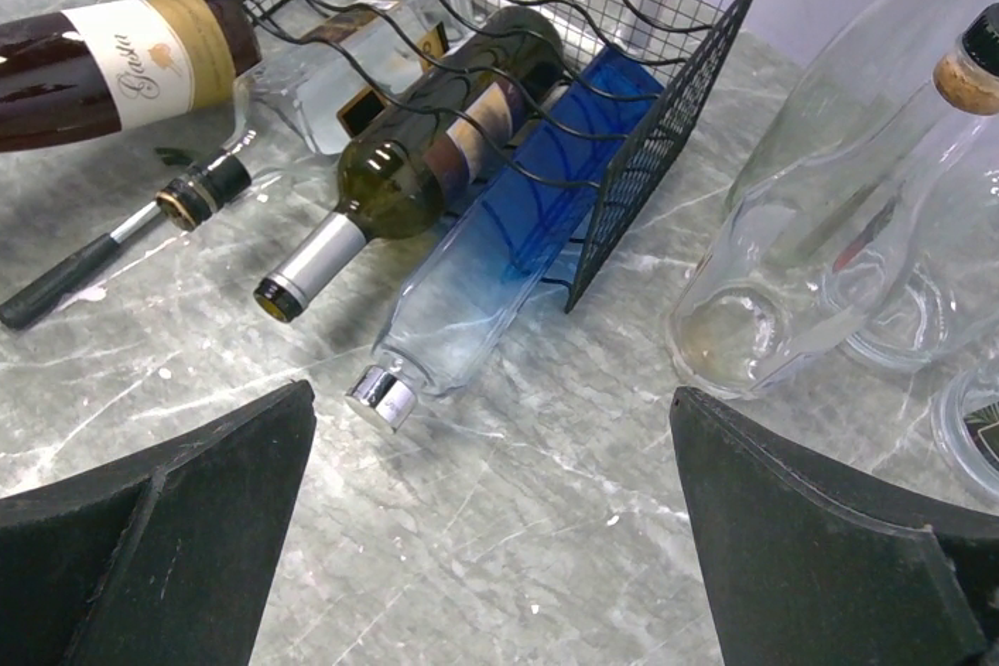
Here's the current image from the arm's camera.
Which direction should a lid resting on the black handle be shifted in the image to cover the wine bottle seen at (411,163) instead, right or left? Right.
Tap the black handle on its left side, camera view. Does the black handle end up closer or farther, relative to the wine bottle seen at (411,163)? Closer.
